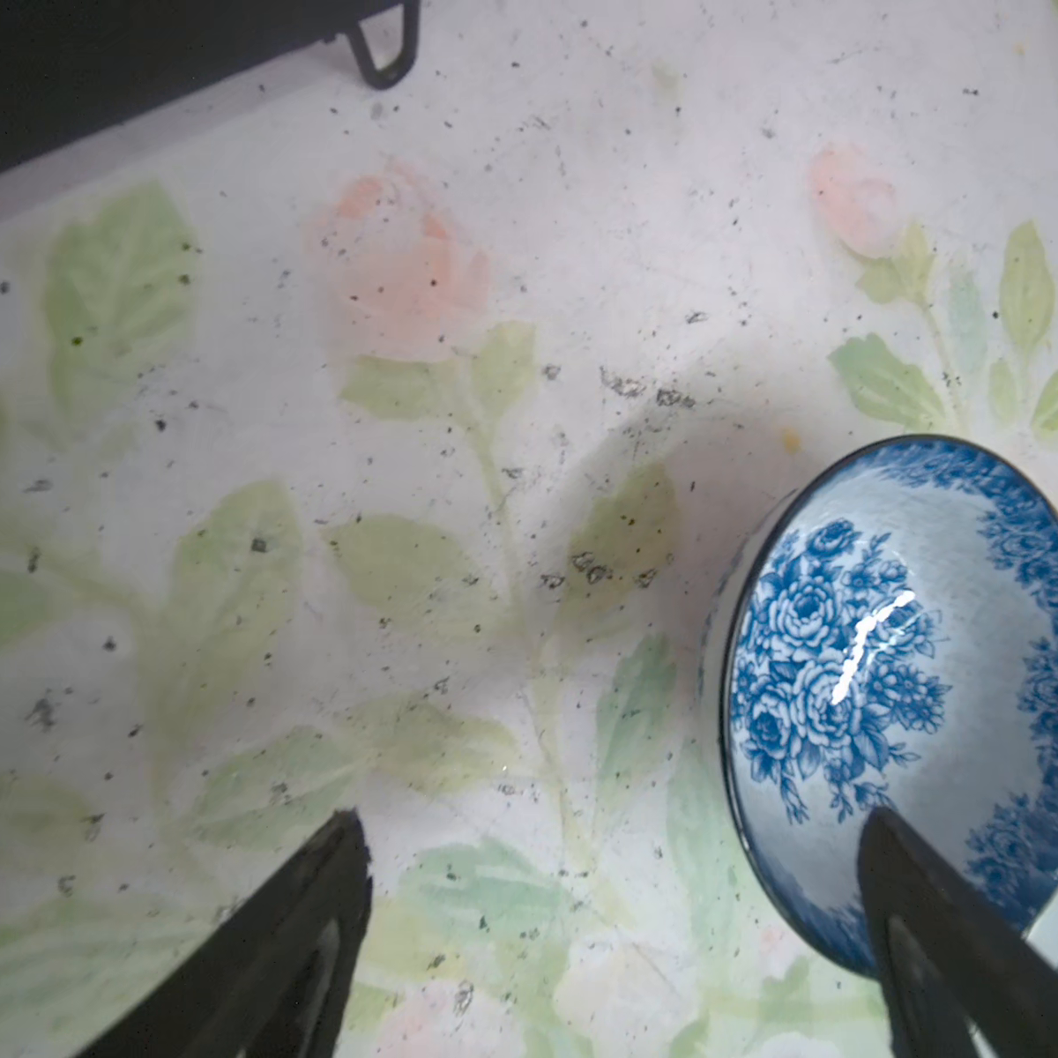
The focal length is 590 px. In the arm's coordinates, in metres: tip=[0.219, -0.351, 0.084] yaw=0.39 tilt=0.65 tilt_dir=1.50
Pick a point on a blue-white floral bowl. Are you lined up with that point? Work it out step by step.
Blue-white floral bowl: at (905, 674)
Going straight down, the gripper lands at: (524, 737)
Error right in the image ≈ 0.117 m
Error up in the image ≈ 0.012 m
Image right, in the arm's axes = (cos(yaw), sin(yaw)) = (cos(0.39), sin(0.39)) = (0.925, 0.380)
Image up, in the arm's axes = (-sin(yaw), cos(yaw)) = (-0.380, 0.925)
Move = error right × image right + error up × image up = 0.117 × (0.925, 0.380) + 0.012 × (-0.380, 0.925) = (0.104, 0.056) m
New position = tip + move = (0.219, -0.351) + (0.104, 0.056) = (0.323, -0.295) m
Distance to move = √(0.104² + 0.056²) = 0.118 m
Lined up (within 0.02 m)? 0.118 ≥ 0.02, so no
